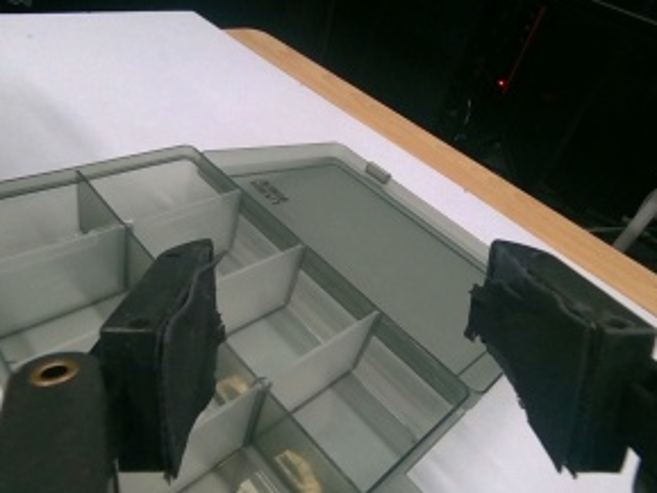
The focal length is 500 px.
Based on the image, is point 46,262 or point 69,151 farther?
point 69,151

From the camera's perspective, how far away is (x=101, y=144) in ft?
1.072

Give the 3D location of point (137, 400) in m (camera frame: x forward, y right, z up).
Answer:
(0.067, -0.026, -0.021)

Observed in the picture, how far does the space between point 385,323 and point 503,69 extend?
187.9cm

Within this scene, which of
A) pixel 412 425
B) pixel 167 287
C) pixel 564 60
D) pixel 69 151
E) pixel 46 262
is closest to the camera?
pixel 167 287

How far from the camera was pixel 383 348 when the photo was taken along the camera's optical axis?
222 millimetres

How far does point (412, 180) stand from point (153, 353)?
1.139 ft

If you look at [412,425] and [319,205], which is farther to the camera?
[319,205]

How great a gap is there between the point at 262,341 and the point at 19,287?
105 mm

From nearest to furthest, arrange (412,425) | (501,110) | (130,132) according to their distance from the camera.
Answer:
(412,425) < (130,132) < (501,110)

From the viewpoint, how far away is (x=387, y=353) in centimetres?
21.9

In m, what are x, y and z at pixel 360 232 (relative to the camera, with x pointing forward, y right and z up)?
(0.316, 0.020, 0.009)

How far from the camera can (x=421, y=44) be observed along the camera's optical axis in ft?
4.699

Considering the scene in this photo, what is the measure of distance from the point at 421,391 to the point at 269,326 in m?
0.081

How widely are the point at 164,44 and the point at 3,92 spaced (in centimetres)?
17.9

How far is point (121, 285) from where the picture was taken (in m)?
0.230

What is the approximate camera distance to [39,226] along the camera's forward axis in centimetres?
23.4

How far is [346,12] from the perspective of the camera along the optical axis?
1429 millimetres

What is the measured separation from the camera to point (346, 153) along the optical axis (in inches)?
14.99

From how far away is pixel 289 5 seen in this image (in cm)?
133.6

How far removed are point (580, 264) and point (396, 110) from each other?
123.8 cm

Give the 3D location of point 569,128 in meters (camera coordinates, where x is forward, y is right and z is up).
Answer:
(1.417, 0.679, 0.334)

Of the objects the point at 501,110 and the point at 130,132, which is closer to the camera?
the point at 130,132
